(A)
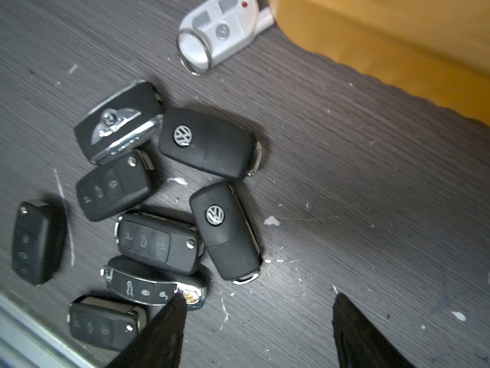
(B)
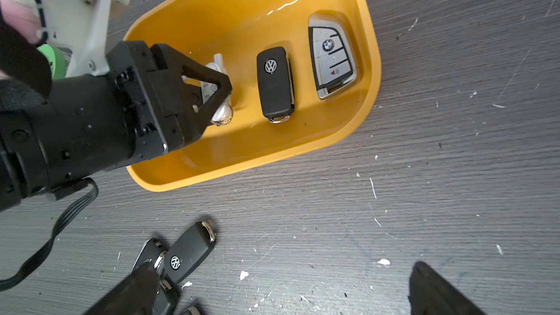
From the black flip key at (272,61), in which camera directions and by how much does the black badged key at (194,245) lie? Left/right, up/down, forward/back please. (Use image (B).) 0.085 metres to the left, 0.175 metres down, 0.024 metres forward
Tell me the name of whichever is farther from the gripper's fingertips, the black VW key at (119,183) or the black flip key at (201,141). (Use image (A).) The black VW key
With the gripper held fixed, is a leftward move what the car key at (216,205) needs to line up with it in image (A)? No
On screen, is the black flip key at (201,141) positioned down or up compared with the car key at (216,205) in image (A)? Up
